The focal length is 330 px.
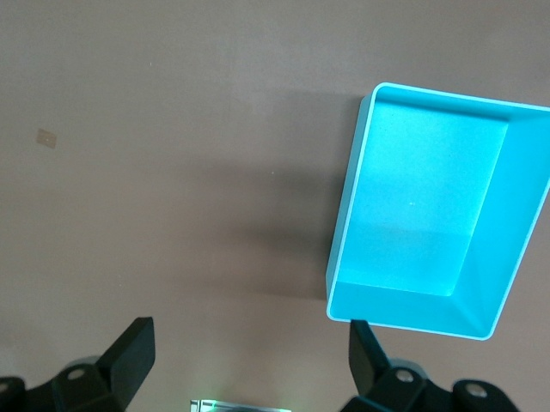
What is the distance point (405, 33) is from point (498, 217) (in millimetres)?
295

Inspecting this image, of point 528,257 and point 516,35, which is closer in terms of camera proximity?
point 516,35

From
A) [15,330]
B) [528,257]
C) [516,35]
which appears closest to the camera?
[516,35]

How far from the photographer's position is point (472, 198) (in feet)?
1.690

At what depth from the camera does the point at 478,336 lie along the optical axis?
0.468m

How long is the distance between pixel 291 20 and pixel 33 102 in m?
0.400

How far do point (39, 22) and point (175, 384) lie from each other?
2.094 feet

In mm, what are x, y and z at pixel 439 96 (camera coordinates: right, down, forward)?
(194, -132, 393)

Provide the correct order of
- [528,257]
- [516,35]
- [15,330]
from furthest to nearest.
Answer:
[15,330]
[528,257]
[516,35]

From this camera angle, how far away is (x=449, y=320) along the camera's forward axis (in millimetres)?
498

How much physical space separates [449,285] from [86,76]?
658mm

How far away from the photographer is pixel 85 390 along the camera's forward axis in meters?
0.099

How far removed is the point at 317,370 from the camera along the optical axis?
0.615 metres

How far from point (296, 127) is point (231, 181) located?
0.426 ft

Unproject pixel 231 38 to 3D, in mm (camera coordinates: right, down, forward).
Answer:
(-64, -237, 463)

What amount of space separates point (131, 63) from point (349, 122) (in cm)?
32.6

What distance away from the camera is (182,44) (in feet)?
1.531

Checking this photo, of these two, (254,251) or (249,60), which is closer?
(249,60)

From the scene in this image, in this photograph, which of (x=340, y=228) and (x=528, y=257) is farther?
(x=528, y=257)

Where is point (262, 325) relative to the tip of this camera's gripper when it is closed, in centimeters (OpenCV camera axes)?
(-1.5, 15.1, 42.7)

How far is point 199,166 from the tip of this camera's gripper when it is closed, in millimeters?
387

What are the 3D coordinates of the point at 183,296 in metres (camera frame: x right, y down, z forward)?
(-0.163, 0.156, 0.578)

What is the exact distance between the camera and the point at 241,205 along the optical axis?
1.739 ft

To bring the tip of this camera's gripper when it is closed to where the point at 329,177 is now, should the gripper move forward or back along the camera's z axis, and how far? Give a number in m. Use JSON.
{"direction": "forward", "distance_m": 0.350}

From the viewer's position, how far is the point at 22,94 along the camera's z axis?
49.1 cm

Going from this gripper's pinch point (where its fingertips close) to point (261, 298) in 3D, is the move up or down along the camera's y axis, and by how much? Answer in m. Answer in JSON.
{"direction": "down", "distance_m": 0.098}

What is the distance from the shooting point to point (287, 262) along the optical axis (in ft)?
1.820
